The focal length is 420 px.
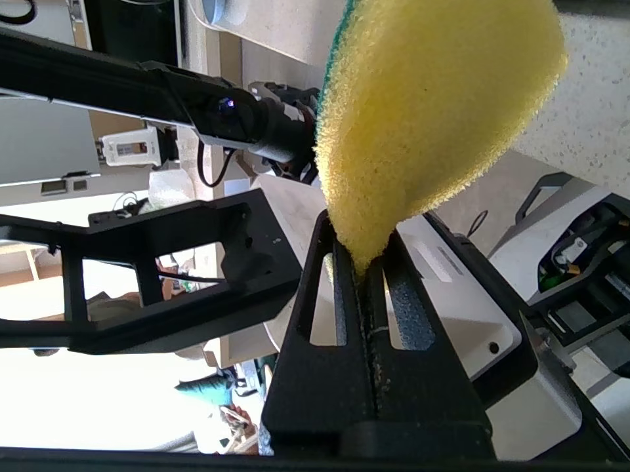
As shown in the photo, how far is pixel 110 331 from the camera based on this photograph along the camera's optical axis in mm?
230

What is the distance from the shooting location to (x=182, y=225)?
30.3 cm

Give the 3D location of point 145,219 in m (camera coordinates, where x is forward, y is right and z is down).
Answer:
(0.289, -0.117, -0.011)

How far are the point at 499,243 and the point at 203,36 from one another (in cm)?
102.5

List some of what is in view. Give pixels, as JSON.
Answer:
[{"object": "sponge", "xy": [430, 111]}]

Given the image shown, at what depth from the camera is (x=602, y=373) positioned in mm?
999

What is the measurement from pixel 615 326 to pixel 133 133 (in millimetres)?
2082

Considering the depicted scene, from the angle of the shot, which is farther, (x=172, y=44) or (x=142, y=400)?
(x=142, y=400)

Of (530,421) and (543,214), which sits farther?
(543,214)

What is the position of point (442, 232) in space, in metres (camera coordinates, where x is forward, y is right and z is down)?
(0.480, 0.145, -0.005)

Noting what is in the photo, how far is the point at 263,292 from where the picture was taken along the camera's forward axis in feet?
0.840

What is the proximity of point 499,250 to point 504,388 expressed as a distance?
2.770 ft

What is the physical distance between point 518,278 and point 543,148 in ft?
2.952

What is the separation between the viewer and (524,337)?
402 mm

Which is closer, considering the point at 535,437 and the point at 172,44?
the point at 535,437

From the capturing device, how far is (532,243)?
1069mm

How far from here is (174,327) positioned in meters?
0.241

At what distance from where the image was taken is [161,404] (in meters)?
4.206
